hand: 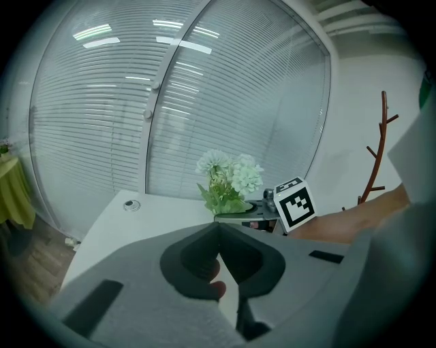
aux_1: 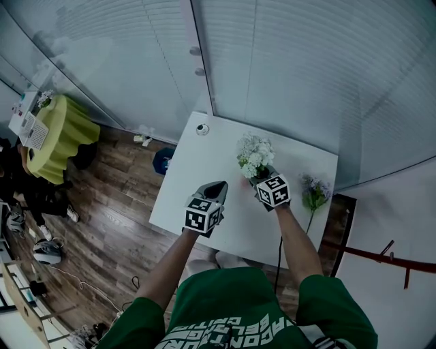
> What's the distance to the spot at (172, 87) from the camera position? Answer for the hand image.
Its depth is about 0.302 m.
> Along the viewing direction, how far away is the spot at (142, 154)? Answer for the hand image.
That's 0.342 m.
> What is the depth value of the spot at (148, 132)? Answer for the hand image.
0.320 m or so.
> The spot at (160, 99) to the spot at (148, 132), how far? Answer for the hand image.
Best guess: 0.132 m.
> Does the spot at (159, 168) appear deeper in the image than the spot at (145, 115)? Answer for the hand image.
yes
